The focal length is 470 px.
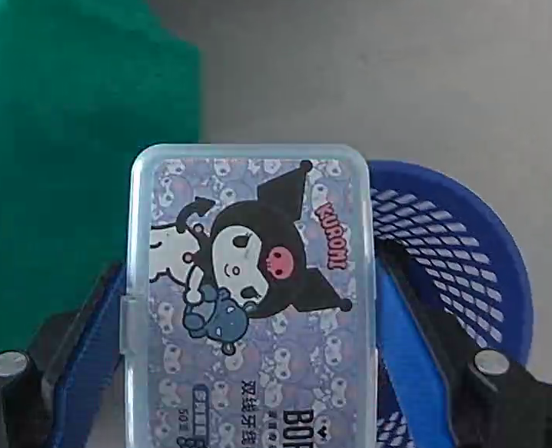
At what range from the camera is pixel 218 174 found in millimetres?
111

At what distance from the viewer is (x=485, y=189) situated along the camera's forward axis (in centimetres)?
62.2

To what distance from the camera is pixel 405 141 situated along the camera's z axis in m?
0.64

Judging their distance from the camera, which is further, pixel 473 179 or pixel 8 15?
pixel 473 179

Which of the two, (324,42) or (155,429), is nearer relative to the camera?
(155,429)

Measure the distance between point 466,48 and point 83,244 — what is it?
0.67m

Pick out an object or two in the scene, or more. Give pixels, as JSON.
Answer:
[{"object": "clear plastic floss-pick box", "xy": [252, 323]}, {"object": "blue mesh waste basket", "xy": [463, 254]}]

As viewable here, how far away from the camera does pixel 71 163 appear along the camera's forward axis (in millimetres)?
202

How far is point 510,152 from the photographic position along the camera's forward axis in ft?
2.08

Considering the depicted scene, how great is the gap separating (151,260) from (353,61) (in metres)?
0.64

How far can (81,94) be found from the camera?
7.73 inches

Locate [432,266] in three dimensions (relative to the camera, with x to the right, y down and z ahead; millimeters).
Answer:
(167, 48, 489)

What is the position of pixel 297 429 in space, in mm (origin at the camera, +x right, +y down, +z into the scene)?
(5, 47, 102)

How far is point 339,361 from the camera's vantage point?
0.10 metres

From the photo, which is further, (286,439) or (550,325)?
(550,325)

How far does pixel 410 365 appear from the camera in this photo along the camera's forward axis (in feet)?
0.28

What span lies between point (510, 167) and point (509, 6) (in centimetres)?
31.4

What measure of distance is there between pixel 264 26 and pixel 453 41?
30.9cm
